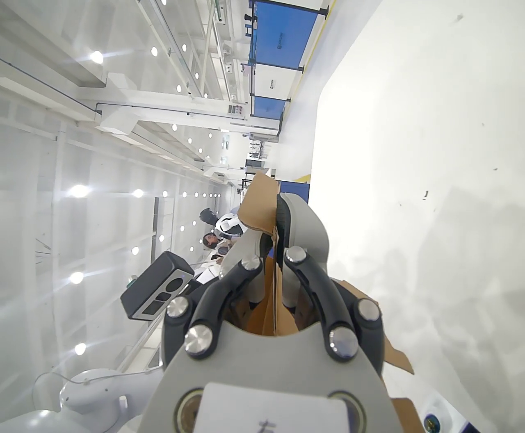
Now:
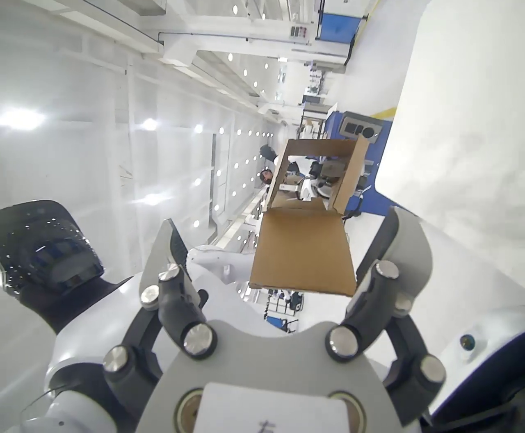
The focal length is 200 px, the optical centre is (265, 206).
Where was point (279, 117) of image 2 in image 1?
[225, 179]
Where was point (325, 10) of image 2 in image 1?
[256, 94]
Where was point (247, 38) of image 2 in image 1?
[188, 113]
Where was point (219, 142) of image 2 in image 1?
[162, 206]
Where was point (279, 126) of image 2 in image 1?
[225, 187]
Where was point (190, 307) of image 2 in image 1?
on the gripper
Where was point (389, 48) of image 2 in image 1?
[308, 123]
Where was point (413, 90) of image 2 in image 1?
[320, 164]
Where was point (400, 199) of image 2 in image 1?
hidden
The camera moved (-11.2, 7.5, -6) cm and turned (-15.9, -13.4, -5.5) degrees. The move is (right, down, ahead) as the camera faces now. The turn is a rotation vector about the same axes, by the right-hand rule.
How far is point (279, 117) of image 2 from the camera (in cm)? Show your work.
Same point in image 1: (225, 179)
Lens distortion: small
Without the rotation = (225, 179) rotated by (15.9, 13.4, 5.5) degrees = (277, 118)
Parallax in x = 277 - 279 = -2 px, too small to triangulate
Depth ≈ 689.2 cm
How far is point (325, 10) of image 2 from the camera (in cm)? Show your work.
Same point in image 1: (256, 94)
Lens distortion: too large to triangulate
Depth ≈ 406.5 cm
